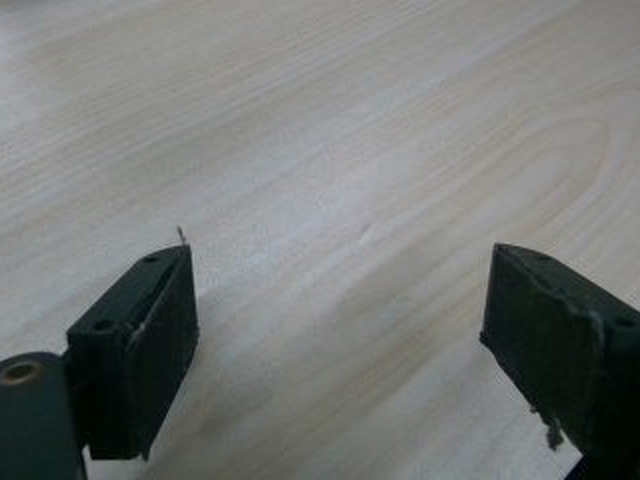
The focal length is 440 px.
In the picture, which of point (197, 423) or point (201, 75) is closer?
point (197, 423)

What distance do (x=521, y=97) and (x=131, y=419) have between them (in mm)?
163

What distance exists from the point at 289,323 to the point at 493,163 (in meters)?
0.09

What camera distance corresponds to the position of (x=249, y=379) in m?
0.11

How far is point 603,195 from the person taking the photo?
0.492ft

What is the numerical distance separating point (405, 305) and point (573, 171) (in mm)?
82

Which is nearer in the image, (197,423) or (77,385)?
(77,385)

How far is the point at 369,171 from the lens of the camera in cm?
13.8

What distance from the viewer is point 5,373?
59 mm

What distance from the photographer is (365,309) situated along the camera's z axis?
0.12 m

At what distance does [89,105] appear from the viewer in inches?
5.13

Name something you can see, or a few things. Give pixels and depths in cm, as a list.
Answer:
- bare table (333, 121): 14.3 cm

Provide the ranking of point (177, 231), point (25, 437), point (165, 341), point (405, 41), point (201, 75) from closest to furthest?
point (25, 437)
point (165, 341)
point (177, 231)
point (201, 75)
point (405, 41)

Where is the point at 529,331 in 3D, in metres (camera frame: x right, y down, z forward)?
(0.038, 0.017, 0.080)

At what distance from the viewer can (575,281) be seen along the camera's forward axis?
77mm

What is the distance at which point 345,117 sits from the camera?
0.14 m

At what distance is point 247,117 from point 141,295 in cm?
8.4

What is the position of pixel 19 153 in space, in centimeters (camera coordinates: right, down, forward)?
(-8.6, -2.5, 12.0)
